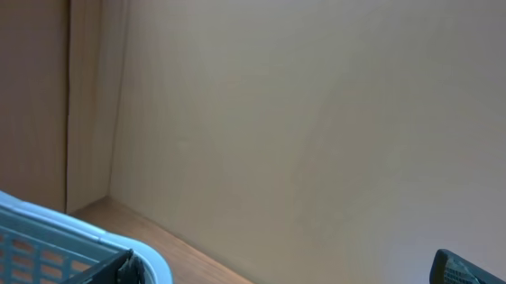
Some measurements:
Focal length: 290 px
Q1. What left-right shift would put the TCP in line with the blue basket @ [51, 244]?
A1. Left 0.262 metres

Q2. How much more forward travel do the fingers need to be level with the blue basket @ [51, 244]?
A2. 0.180 metres

